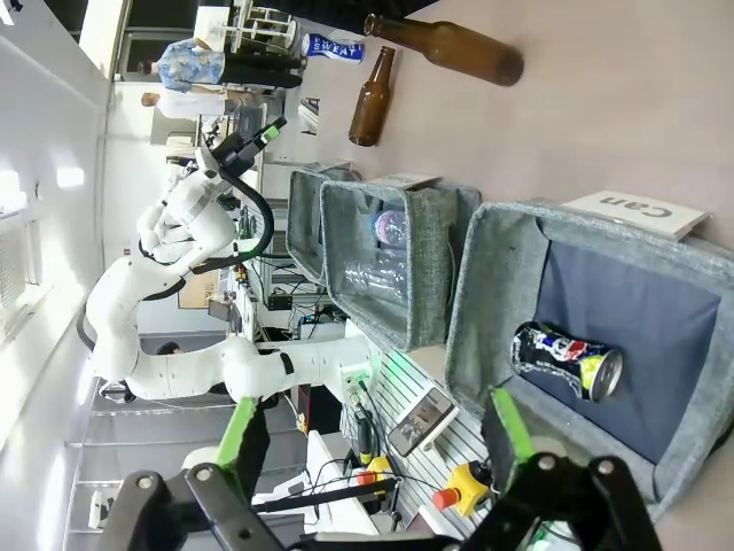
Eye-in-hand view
**Which is closer: point <477, 299>, the crushed can @ <568, 357>?**
the crushed can @ <568, 357>

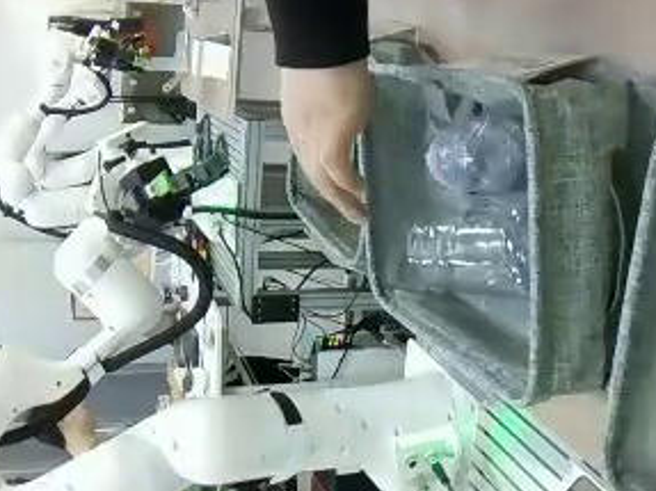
**Which is closer: point <504, 117>, point <12, 282>?**
point <504, 117>

